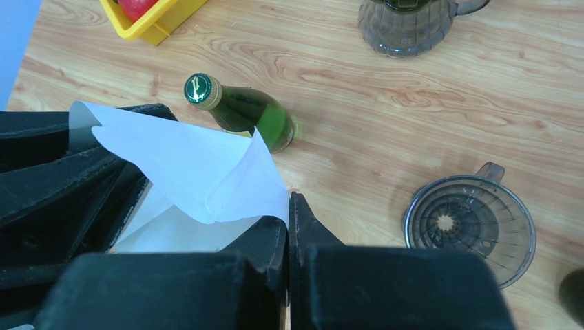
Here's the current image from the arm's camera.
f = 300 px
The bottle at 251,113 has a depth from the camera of 0.287 metres.
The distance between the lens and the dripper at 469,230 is 0.313 metres.
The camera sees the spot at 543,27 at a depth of 0.331 metres.
